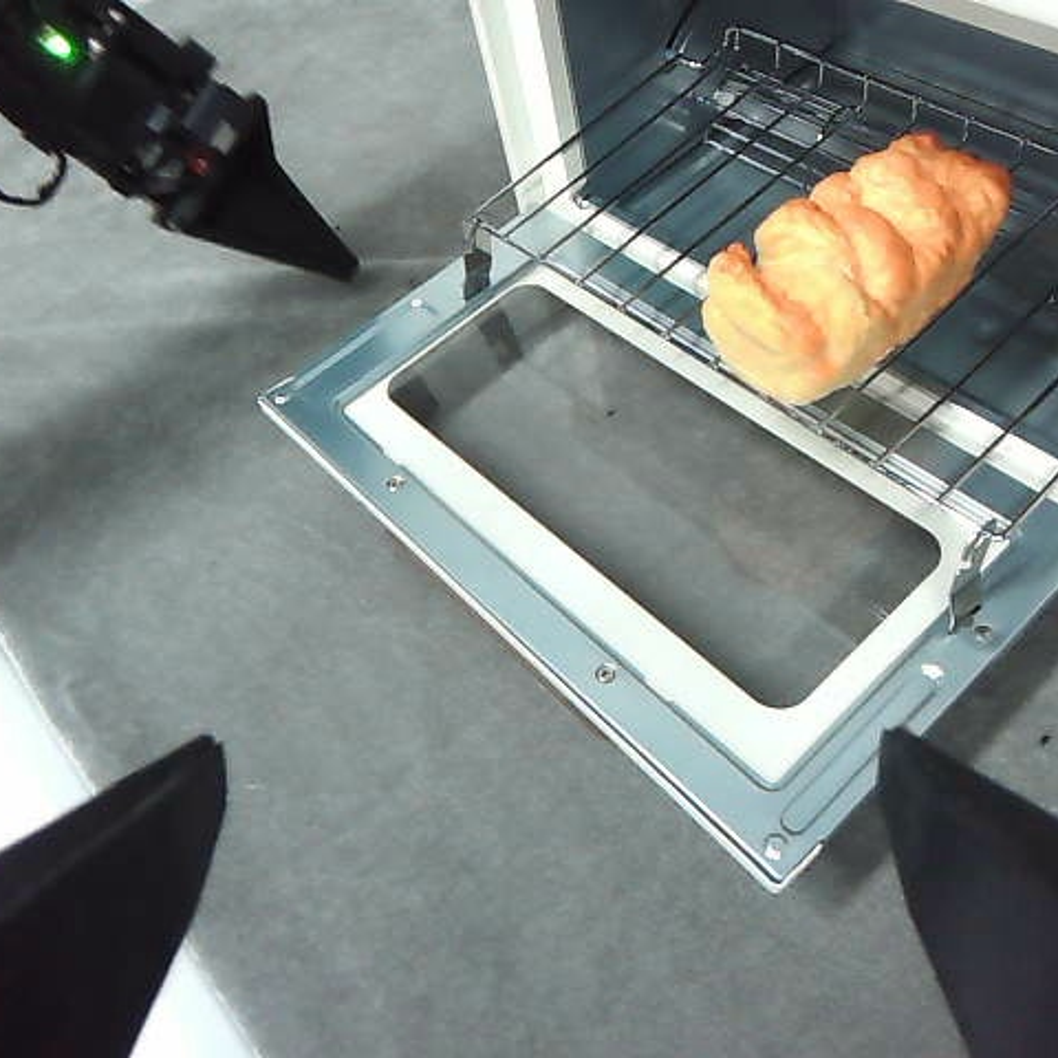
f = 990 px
In the picture, is moving to the rack at x=741, y=142 from the centre a move towards or away from the right edge? Towards
To push the rack at x=741, y=142 aside, should the gripper travel along the left or right part of the frame? Right
